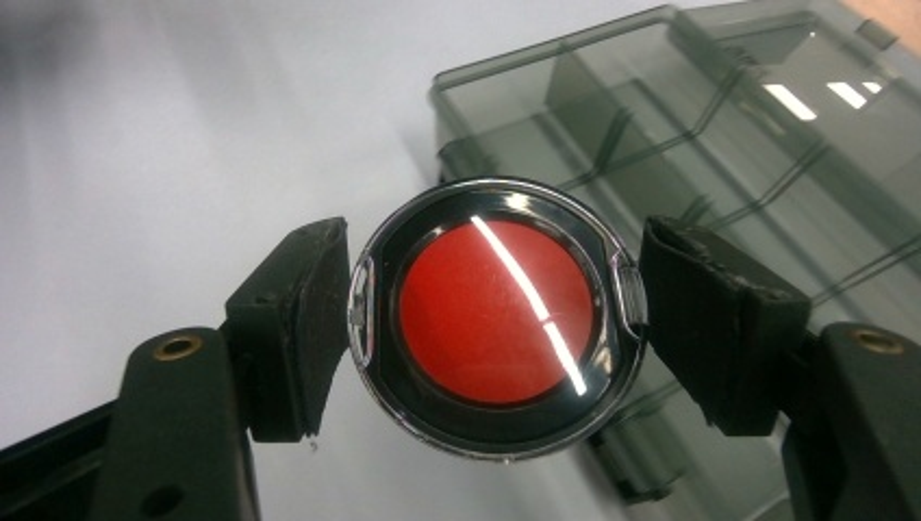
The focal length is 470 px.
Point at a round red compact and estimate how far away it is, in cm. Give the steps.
Pixel: (496, 309)
Edges: (350, 320), (644, 320)
Apparent size = 644 − 350 = 294 px
Real size ≈ 5.3 cm
Distance = focal length × real size / apparent size = 470 × 5.3 / 294 = 8.5 cm
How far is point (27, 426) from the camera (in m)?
0.162
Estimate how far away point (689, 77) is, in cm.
23.3
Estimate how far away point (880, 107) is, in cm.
25.6
